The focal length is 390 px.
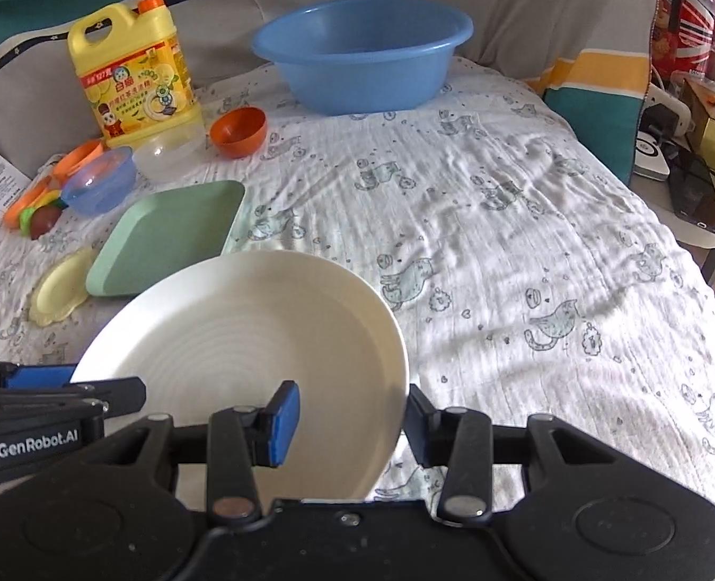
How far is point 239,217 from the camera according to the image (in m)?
0.337

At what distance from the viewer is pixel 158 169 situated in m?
0.388

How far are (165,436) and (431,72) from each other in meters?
0.439

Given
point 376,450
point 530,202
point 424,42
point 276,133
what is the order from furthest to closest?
point 424,42
point 276,133
point 530,202
point 376,450

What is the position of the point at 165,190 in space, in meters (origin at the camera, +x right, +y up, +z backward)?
(-0.198, 0.104, -0.365)

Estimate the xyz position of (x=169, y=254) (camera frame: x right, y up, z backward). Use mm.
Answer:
(-164, 32, -316)

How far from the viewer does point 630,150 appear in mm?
367

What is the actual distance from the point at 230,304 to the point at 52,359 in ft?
0.660

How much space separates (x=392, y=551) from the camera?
0.155 feet

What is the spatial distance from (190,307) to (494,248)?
0.203 metres

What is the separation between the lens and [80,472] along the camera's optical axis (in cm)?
5.4

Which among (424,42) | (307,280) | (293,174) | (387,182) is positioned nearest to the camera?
(307,280)

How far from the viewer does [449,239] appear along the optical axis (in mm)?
278

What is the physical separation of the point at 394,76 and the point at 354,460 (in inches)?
14.81

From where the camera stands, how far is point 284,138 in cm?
42.3

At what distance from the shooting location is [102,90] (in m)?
0.393

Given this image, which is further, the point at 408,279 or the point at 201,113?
the point at 201,113

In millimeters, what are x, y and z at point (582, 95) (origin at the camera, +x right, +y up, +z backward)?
(303, 262, -419)

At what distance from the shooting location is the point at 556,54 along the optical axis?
1.514 feet

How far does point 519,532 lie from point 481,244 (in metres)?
0.242

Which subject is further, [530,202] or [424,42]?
[424,42]

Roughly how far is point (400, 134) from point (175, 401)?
34.1 centimetres
